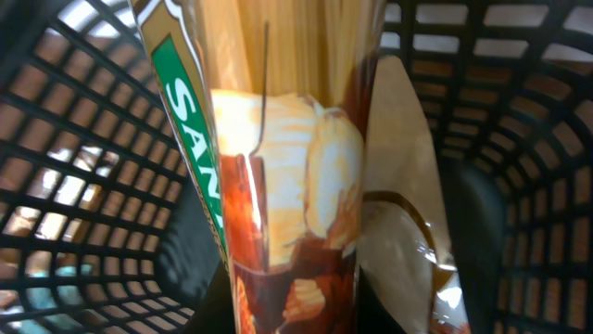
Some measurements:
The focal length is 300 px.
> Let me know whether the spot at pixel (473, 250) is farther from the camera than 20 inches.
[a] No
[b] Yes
a
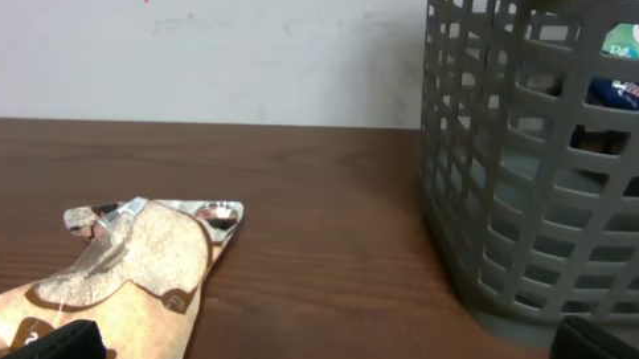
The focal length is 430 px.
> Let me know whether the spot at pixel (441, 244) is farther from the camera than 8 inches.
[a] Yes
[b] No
a
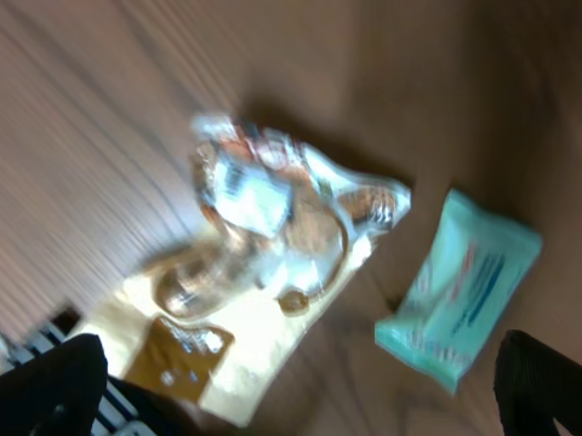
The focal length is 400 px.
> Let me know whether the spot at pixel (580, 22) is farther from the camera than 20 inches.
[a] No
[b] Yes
a
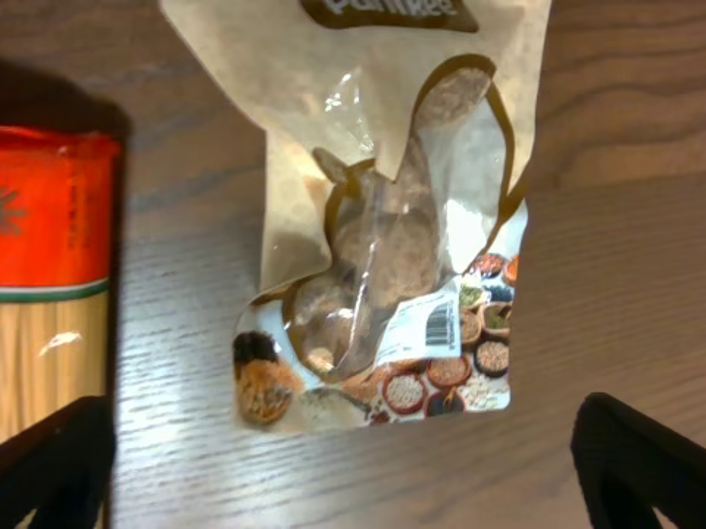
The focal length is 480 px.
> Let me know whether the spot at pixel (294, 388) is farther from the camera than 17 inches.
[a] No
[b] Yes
a
